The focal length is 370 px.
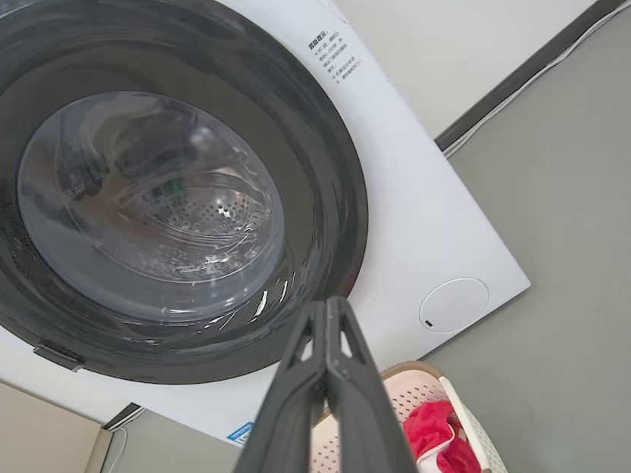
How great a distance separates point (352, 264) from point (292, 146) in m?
0.169

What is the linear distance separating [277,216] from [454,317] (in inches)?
12.65

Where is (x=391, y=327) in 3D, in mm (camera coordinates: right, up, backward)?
(117, -142, -571)

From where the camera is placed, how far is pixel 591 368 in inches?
17.93

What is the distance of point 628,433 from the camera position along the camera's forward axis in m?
0.392

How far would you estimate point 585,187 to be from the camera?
24.06 inches

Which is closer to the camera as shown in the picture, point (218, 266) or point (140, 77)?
point (140, 77)

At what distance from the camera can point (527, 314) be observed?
1.835 ft

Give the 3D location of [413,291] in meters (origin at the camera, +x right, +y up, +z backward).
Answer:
(0.143, -0.082, -0.535)

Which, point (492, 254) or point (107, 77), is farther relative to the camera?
point (492, 254)

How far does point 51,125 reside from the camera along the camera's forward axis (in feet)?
1.265

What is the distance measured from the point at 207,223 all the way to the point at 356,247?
196 millimetres

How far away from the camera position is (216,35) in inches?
12.79

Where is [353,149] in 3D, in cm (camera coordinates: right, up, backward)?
(3.9, 8.9, -38.7)

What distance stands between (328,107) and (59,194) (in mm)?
333

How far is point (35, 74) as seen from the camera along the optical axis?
34.4 centimetres

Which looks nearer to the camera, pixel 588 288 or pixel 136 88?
pixel 136 88

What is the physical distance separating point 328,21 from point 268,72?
0.234 ft

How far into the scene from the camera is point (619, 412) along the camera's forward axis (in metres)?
0.409

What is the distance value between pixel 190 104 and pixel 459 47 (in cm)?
62.4

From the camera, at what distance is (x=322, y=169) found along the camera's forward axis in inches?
15.87
